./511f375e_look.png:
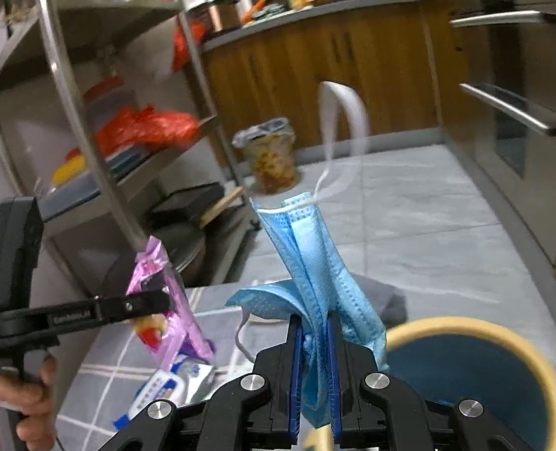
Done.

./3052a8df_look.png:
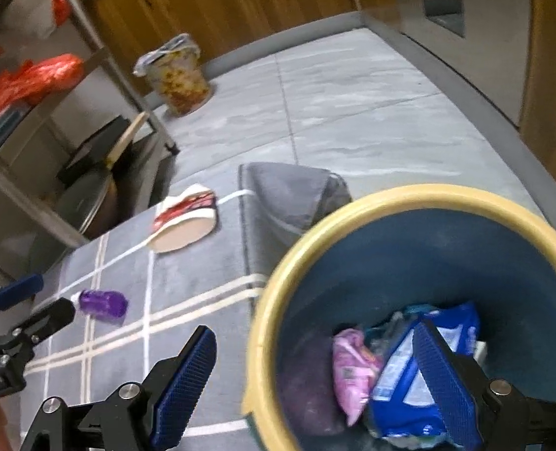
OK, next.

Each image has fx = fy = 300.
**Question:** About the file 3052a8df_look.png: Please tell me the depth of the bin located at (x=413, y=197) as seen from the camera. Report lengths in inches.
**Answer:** around 8.9 inches

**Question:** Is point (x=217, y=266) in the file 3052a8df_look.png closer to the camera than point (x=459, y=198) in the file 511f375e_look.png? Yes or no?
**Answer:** yes

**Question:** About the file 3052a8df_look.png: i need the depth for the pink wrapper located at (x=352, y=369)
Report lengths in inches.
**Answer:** around 11.5 inches

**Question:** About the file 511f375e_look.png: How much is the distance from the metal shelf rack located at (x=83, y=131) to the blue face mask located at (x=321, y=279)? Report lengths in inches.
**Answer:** around 20.5 inches

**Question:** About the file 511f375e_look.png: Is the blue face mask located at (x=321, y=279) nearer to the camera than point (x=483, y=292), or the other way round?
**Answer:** the blue face mask located at (x=321, y=279)

